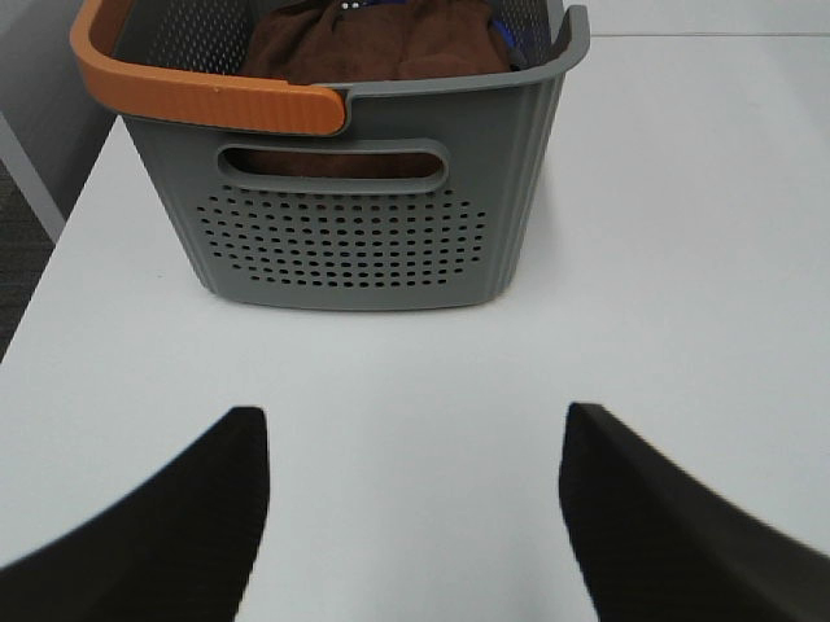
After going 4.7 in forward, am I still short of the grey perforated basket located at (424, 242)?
Yes.
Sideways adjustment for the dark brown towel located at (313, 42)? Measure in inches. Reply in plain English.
Roughly 2.7 in left for the dark brown towel.
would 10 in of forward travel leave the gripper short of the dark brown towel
Yes.
